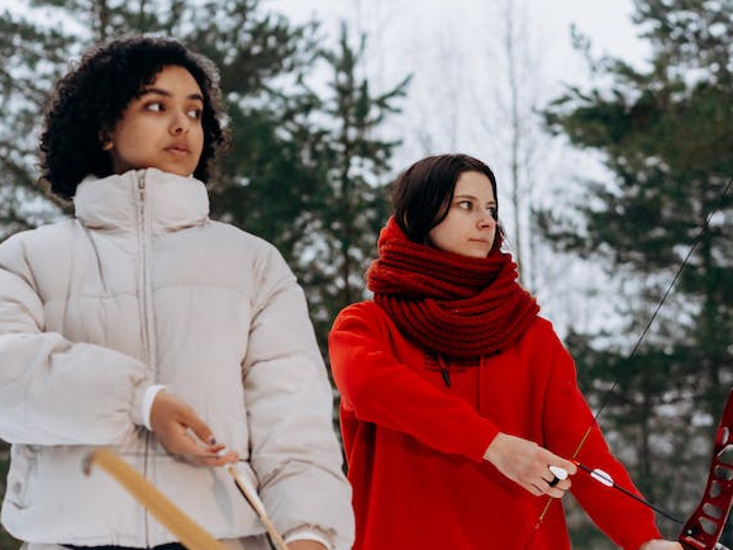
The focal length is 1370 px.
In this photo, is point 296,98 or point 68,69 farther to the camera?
point 296,98

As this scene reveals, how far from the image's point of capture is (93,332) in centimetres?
181

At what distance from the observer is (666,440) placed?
540 inches

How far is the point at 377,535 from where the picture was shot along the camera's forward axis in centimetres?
230

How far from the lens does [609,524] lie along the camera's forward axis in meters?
2.34

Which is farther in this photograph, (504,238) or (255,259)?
(504,238)

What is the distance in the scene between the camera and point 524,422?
2433mm

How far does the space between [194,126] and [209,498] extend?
0.58 meters

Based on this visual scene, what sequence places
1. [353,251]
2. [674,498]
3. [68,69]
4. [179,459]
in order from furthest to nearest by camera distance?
[674,498]
[353,251]
[68,69]
[179,459]

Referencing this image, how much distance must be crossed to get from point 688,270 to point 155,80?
401 inches

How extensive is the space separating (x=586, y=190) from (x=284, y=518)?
10881 mm

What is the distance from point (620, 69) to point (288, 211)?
282 cm

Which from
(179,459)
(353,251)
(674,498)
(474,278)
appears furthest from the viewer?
(674,498)

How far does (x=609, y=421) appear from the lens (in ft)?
39.7

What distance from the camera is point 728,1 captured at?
10.9 m

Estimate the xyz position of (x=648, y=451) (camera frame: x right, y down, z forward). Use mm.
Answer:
(2796, 1751, 13587)

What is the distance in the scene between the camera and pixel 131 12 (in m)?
10.7

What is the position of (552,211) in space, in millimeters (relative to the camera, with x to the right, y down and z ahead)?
(1686, -578, 12468)

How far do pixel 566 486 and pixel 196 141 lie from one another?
78 cm

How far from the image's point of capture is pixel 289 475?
5.84 ft

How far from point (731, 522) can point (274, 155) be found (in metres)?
6.24

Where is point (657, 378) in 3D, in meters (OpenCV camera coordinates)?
(2.46, 0.87, 11.61)
